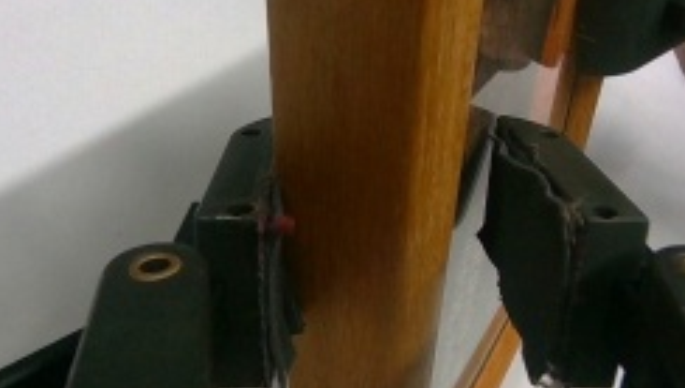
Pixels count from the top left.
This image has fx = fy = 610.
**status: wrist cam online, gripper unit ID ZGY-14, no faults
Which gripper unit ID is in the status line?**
ZGY-14

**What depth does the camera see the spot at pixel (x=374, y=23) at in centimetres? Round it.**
Its depth is about 6 cm.

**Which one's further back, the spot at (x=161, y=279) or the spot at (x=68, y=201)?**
The spot at (x=68, y=201) is further.

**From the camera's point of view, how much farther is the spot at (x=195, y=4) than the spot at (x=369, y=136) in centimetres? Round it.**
20 cm, approximately.

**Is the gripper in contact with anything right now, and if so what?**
The left jaw looks to be up against a brown wooden post, though it's hard to tell if it's gripping it.

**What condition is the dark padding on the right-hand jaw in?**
It's worn, with a ragged, torn edge.

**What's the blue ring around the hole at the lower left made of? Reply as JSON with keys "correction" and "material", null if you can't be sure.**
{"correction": "the ring is brass-coloured, not blue", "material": null}

